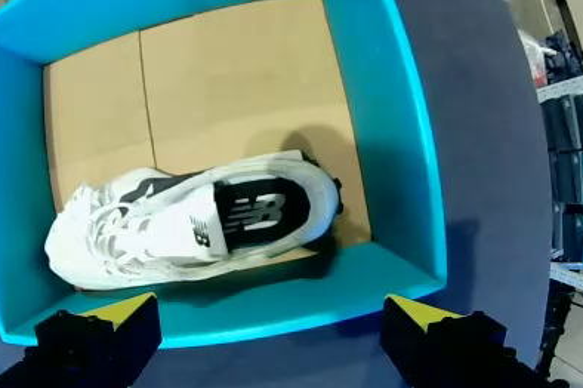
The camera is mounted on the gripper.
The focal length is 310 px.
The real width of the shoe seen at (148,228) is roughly 80 mm.
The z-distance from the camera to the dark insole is 272 mm.
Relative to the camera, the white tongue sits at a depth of 222 mm.
